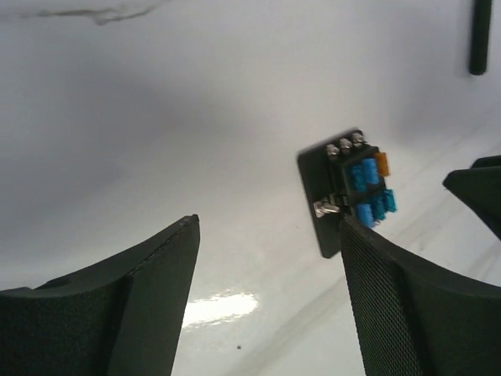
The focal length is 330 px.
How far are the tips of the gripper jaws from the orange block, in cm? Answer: 15.1cm, roughly.
